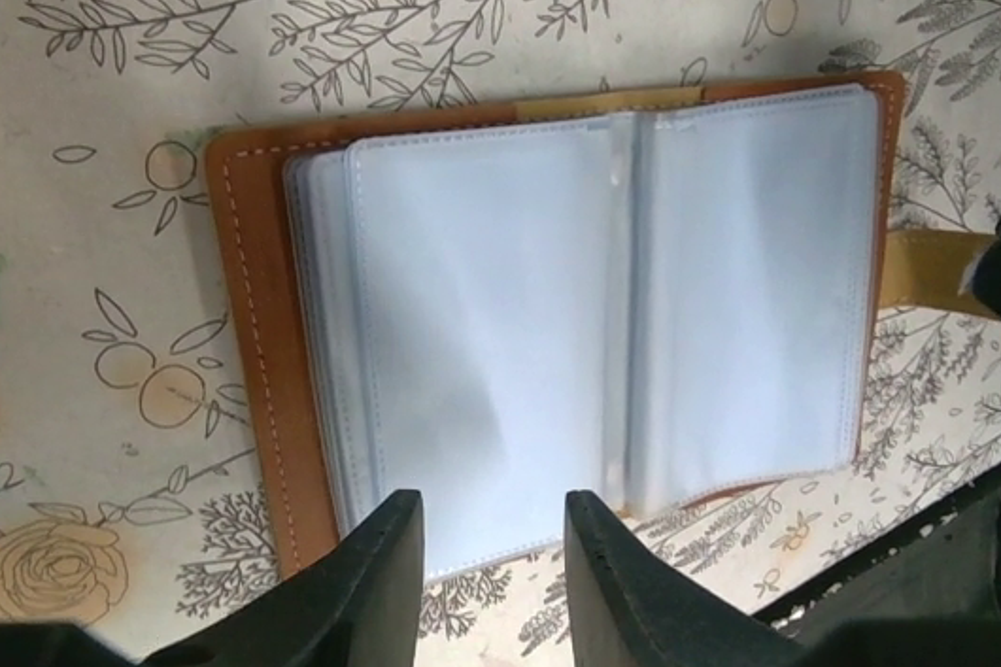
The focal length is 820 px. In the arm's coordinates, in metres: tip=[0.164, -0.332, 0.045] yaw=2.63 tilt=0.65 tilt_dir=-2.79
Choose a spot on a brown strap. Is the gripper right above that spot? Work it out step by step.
Brown strap: pixel (930, 257)
Spot straight below the gripper: (443, 441)
Offset right in the image: about 0.137 m
Offset up in the image: about 0.026 m
Image right, in the arm's axes = (cos(yaw), sin(yaw)) = (cos(2.63), sin(2.63)) = (-0.872, 0.490)
Image up, in the arm's axes = (-sin(yaw), cos(yaw)) = (-0.490, -0.872)
Move = offset right * image right + offset up * image up = 0.137 * (-0.872, 0.490) + 0.026 * (-0.490, -0.872) = (-0.132, 0.044) m
Goal = tip + move = (0.164, -0.332) + (-0.132, 0.044) = (0.032, -0.288) m
Length of the move = sqrt((-0.132)^2 + 0.044^2) = 0.139 m
Lined up (within 0.02 m)? 0.139 >= 0.02, so no
